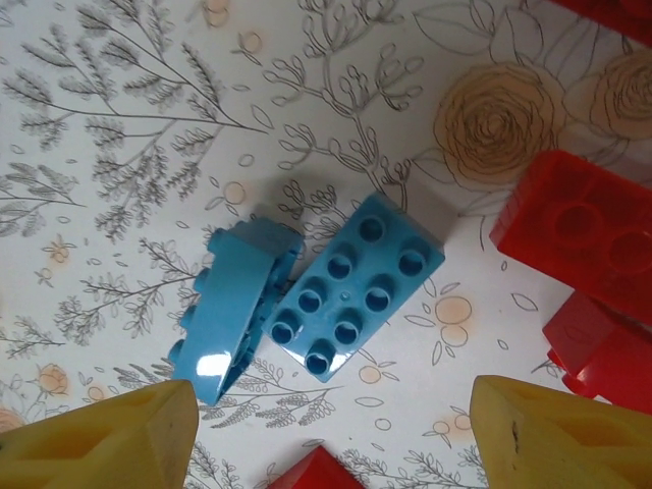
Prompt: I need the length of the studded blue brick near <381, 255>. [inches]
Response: Approx. 2.5 inches.

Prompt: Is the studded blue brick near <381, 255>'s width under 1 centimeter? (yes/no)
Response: No.

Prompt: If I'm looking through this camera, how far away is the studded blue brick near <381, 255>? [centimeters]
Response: Approx. 12.7 centimeters.

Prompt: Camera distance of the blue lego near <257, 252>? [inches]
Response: Approx. 4.9 inches.

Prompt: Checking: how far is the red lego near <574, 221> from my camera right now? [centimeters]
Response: Approx. 11.0 centimeters.

